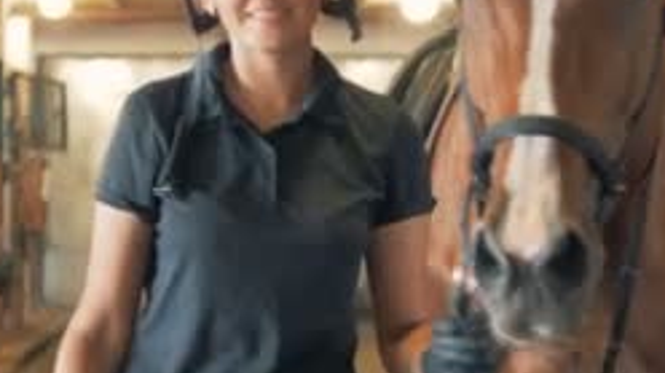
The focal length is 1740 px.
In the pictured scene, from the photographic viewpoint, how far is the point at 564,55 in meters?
2.38

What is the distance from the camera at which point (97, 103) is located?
18.7 meters

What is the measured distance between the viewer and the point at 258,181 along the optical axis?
6.81 feet

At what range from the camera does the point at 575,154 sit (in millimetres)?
2327

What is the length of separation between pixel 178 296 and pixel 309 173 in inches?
8.7

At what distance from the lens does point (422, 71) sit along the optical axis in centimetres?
423

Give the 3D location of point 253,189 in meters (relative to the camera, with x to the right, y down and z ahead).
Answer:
(-0.09, 0.00, 2.08)

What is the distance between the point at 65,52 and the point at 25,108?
2.92 m

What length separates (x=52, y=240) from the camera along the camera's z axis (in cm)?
1888

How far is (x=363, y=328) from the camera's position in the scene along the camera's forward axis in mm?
16265

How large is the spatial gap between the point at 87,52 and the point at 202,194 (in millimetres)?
16536

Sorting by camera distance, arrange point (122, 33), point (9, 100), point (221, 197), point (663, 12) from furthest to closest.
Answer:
1. point (122, 33)
2. point (9, 100)
3. point (663, 12)
4. point (221, 197)

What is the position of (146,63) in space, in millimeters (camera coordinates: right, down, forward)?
(-1989, -1317, 18549)

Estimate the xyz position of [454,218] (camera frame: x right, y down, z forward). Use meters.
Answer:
(0.22, 0.06, 3.19)

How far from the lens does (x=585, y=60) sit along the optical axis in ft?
7.87

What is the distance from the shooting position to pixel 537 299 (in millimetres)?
2232

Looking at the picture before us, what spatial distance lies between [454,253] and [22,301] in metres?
12.1

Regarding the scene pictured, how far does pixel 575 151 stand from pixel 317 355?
19.2 inches

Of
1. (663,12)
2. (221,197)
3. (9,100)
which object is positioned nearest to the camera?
(221,197)

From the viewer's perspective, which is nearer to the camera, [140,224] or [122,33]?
[140,224]

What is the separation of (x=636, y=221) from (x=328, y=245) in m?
0.94

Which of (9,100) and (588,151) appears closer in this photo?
(588,151)

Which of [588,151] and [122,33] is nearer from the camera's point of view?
[588,151]
